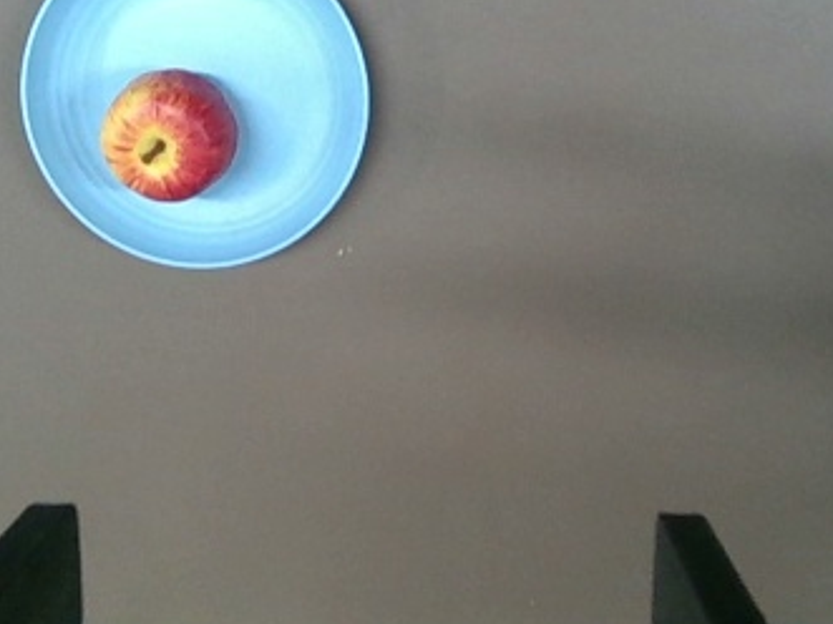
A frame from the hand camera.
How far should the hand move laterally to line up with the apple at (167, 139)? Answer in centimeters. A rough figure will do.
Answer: 13 cm left
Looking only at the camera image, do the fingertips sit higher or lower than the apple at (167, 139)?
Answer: Lower
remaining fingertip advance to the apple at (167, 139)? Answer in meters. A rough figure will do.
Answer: Around 0.37 m
